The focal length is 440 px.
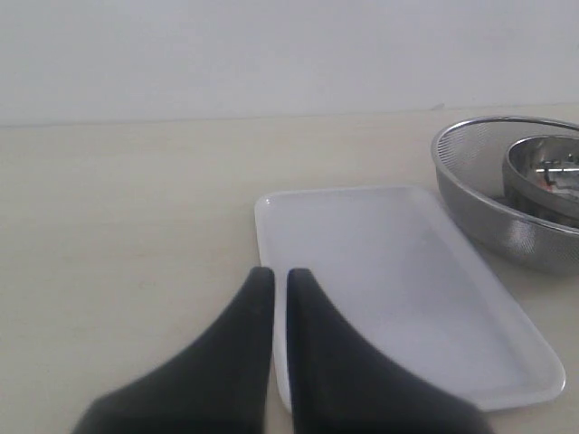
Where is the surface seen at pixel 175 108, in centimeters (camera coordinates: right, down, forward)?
(-16.3, -12.7, 64.7)

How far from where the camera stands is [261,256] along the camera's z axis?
1.310ft

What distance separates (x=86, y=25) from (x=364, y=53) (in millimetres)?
371

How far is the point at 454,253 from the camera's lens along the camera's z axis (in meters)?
0.406

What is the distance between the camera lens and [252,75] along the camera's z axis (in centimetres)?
63.5

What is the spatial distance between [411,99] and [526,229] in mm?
391

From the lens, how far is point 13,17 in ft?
1.811

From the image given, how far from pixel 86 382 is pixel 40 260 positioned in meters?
0.147

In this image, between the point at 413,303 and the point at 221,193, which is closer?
the point at 413,303

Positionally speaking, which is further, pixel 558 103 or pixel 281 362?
pixel 558 103

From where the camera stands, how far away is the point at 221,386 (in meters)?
0.061

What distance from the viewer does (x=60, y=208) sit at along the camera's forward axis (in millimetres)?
465

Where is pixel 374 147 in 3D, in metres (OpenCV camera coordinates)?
(0.115, -0.065, 0.589)

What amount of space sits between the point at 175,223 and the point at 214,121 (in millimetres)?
255

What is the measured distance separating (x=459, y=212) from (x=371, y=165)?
16.8cm

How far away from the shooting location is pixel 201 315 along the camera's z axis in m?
0.346

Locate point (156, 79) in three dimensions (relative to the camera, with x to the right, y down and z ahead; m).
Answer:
(-0.182, -0.163, 0.619)

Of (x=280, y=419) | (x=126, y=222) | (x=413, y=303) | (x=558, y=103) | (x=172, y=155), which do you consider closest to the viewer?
(x=280, y=419)

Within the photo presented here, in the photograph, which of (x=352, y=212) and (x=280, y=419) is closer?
(x=280, y=419)

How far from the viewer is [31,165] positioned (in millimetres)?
538

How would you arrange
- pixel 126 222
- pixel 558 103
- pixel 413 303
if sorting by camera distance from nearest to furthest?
pixel 413 303, pixel 126 222, pixel 558 103

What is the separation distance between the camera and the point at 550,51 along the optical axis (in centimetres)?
67.8

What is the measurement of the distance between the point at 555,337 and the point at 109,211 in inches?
16.23
